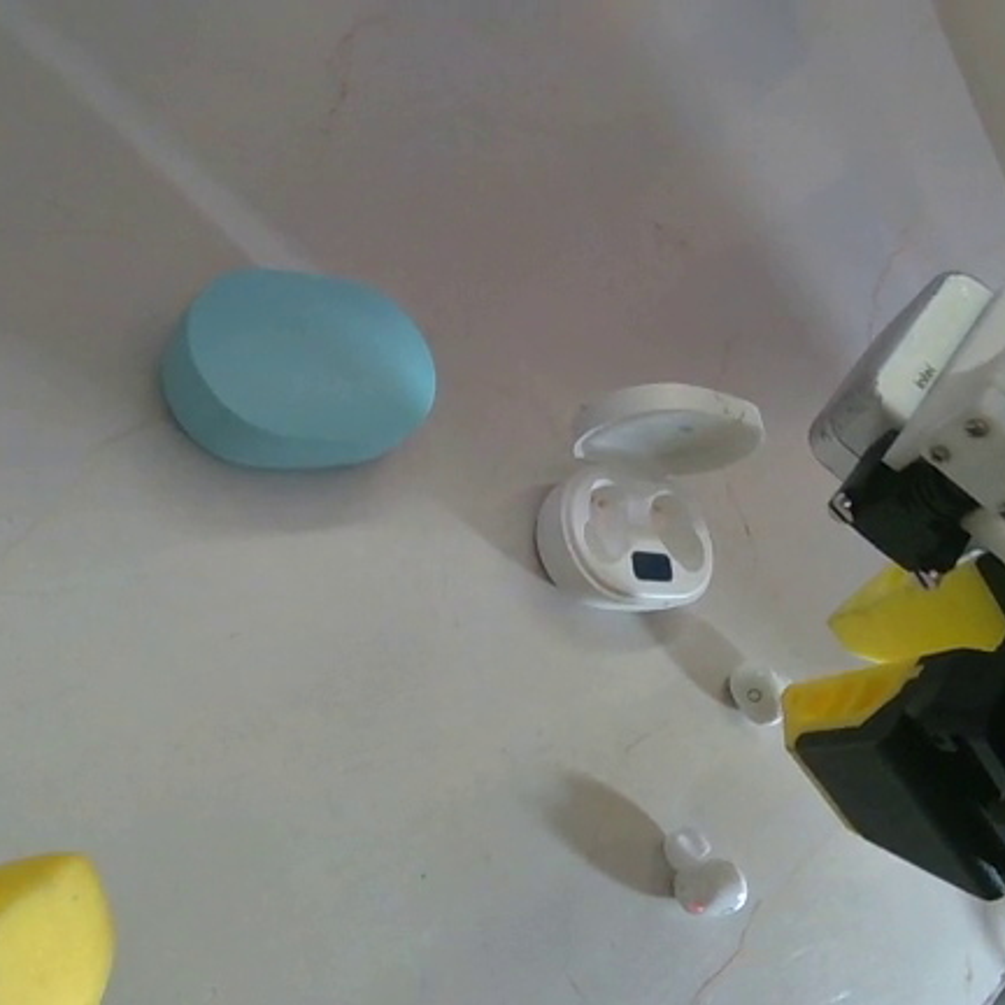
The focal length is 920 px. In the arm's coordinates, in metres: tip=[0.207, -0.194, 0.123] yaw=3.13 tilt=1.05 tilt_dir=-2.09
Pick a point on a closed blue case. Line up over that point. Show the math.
Closed blue case: pixel (298, 371)
Where the gripper would land: (187, 927)
Gap right in the image ≈ -0.002 m
Gap up in the image ≈ 0.109 m
Image right, in the arm's axes = (cos(yaw), sin(yaw)) = (cos(3.13), sin(3.13)) = (-1.000, 0.012)
Image up, in the arm's axes = (-sin(yaw), cos(yaw)) = (-0.012, -1.000)
Move = gap right * image right + gap up * image up = -0.002 * (-1.000, 0.012) + 0.109 * (-0.012, -1.000) = (0.001, -0.109) m
Target = tip + move = (0.207, -0.194) + (0.001, -0.109) = (0.208, -0.303) m
Distance to move = sqrt(0.001^2 + (-0.109)^2) = 0.109 m
Already lined up (within 0.02 m)? 0.109 >= 0.02, so no
